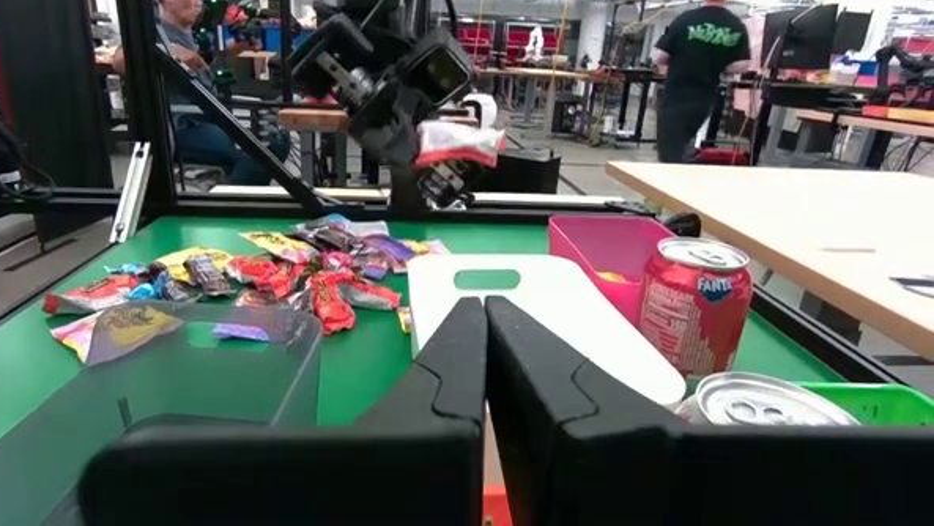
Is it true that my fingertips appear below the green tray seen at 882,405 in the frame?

No.

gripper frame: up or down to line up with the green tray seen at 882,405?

Shift down.

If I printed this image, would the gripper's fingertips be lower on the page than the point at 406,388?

No.

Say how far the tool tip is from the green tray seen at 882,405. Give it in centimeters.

Close to 34.9 cm.

